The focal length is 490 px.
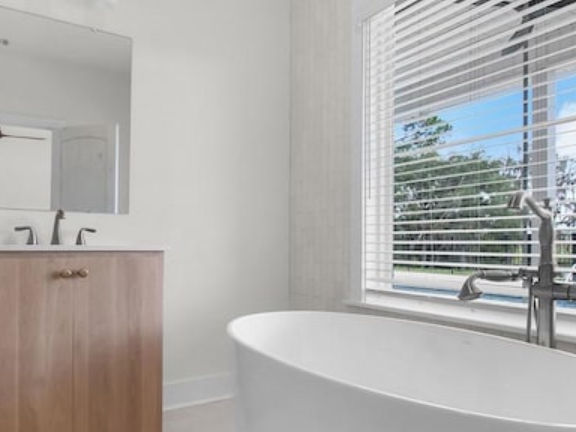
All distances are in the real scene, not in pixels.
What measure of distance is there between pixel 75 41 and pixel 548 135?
7.08 ft

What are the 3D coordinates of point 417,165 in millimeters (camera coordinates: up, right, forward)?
(237, 622, 2360)

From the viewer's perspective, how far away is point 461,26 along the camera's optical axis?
7.12ft

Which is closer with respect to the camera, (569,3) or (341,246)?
(569,3)

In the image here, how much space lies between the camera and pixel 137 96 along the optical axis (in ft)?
8.43

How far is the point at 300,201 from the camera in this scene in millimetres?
2967

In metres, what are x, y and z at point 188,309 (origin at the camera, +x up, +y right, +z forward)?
(-0.52, -0.56, 2.67)

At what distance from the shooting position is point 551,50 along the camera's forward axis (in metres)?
1.86

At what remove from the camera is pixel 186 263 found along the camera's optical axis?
2682mm

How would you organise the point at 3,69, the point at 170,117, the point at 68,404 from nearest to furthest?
1. the point at 68,404
2. the point at 3,69
3. the point at 170,117

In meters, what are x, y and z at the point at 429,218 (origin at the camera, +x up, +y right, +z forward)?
(-0.01, 0.66, 2.27)

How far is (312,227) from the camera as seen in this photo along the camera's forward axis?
2.86 meters

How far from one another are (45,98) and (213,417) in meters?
1.77

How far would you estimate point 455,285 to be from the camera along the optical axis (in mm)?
2133

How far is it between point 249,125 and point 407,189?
42.1 inches

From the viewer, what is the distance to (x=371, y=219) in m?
2.53

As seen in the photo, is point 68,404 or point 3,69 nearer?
point 68,404

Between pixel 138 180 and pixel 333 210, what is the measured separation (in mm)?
1058

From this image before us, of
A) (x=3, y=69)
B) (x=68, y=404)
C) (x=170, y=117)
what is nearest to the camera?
(x=68, y=404)

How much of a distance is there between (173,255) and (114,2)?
4.28ft

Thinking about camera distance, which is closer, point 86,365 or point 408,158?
point 86,365

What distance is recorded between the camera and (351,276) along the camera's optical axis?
253 cm

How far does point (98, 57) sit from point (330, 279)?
1.67 m
